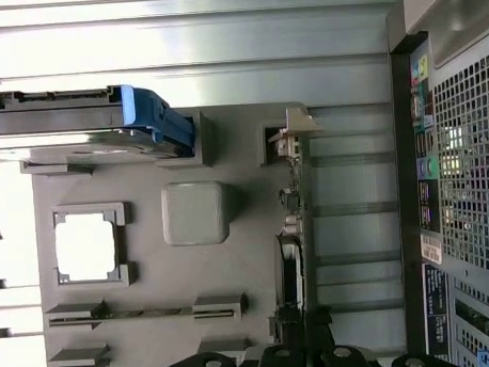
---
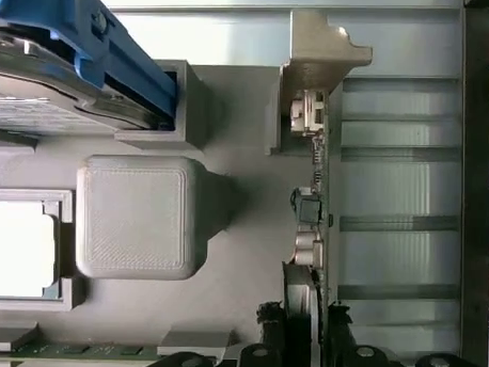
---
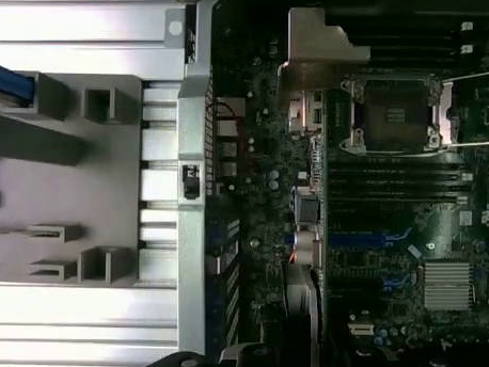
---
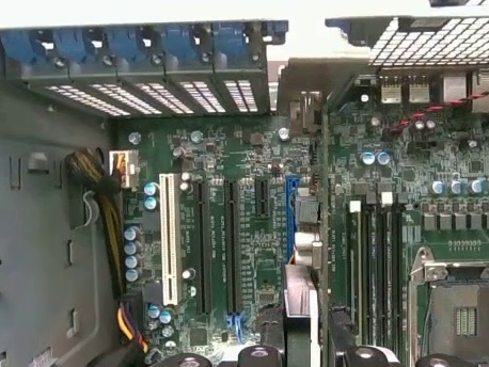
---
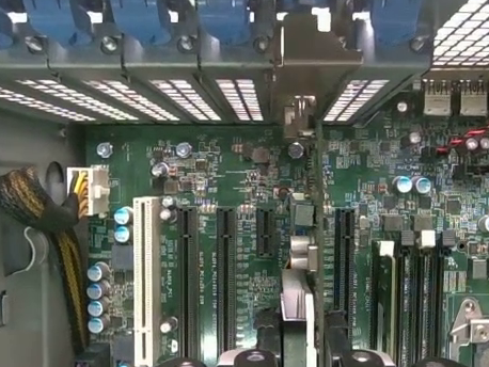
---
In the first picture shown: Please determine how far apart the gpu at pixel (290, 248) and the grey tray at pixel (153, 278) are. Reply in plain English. Estimated: 13.3 centimetres.
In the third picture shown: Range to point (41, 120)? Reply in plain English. Depth: 42.7 centimetres.
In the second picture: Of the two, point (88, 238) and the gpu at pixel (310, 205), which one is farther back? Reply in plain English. It would be the gpu at pixel (310, 205).
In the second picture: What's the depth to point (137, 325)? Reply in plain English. Close to 24.0 centimetres.
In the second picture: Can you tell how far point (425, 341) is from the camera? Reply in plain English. Estimated at 23.1 centimetres.
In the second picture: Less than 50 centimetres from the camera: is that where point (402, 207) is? yes
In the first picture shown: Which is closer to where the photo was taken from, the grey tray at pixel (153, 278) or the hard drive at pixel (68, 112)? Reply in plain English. Should be the hard drive.
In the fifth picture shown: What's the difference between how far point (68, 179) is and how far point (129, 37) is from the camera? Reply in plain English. By about 9.0 centimetres.
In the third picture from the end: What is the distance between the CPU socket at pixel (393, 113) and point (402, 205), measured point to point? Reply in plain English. Around 8.6 centimetres, point to point.
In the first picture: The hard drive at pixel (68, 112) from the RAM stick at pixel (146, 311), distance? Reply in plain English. Close to 19.5 centimetres.
